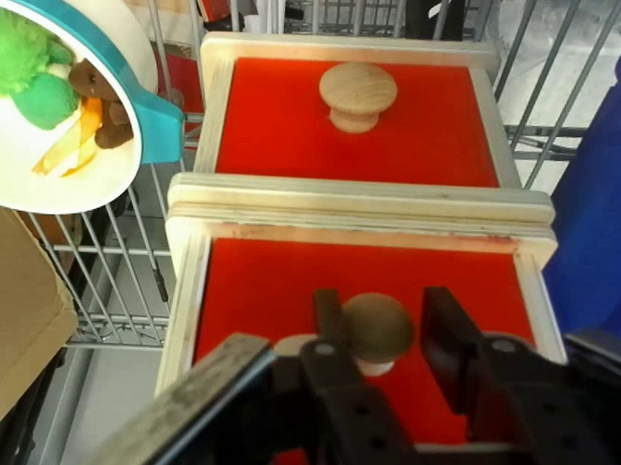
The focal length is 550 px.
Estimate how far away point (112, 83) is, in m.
0.230
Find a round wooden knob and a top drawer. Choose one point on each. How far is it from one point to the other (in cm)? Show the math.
Round wooden knob: at (356, 84), depth: about 23.1 cm
Top drawer: at (436, 142), depth: about 23.4 cm
Gap in the image plane: about 4.2 cm
Depth gap = 23.4 - 23.1 = 0.3 cm
Straight-line distance = sqrt(gap in the image plane^2 + depth gap^2) = sqrt(4.2^2 + 0.3^2) = 4.2 cm
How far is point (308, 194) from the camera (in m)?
0.202
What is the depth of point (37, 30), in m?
0.252
